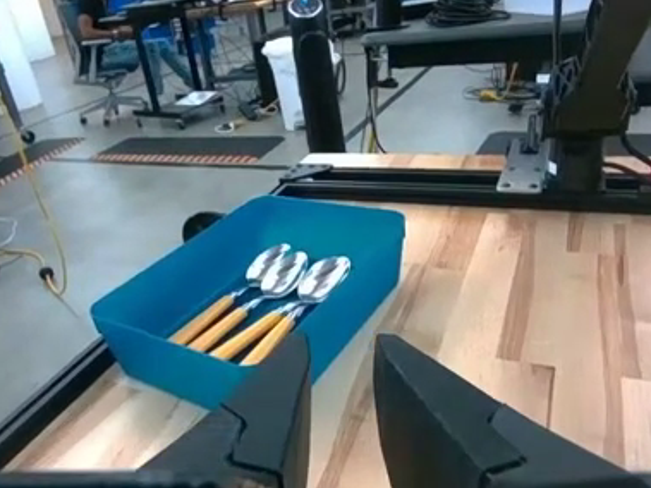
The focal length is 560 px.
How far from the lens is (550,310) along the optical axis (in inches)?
19.36

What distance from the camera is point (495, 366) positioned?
0.437 m

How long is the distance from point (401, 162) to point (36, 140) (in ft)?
15.763

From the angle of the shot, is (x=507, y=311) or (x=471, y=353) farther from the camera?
(x=507, y=311)

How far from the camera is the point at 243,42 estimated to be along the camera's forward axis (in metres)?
5.364

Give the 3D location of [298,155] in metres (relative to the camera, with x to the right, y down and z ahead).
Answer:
(-0.181, -0.561, 3.558)

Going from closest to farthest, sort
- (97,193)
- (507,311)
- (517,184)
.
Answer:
(507,311) < (517,184) < (97,193)

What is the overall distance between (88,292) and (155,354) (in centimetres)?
213.9

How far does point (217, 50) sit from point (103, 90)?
1.244m

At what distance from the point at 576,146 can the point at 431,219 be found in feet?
0.571

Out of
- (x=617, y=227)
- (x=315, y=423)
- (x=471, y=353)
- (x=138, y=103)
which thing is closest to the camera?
(x=315, y=423)

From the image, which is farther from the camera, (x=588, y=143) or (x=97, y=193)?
(x=97, y=193)

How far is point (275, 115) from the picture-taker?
4407mm

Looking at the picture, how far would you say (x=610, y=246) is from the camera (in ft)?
1.879

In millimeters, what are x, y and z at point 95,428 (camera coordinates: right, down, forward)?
(-180, 144, 419)

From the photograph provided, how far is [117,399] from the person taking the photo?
0.447 m

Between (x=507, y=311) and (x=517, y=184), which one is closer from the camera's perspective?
(x=507, y=311)

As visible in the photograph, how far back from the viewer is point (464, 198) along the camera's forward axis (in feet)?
2.278

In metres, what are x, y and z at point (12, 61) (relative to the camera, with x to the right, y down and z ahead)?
(-2.878, -1.685, 4.960)

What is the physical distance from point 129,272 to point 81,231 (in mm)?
693

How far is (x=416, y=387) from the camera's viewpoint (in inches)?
3.15

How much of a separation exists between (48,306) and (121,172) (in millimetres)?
1643

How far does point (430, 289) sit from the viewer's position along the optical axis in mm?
540
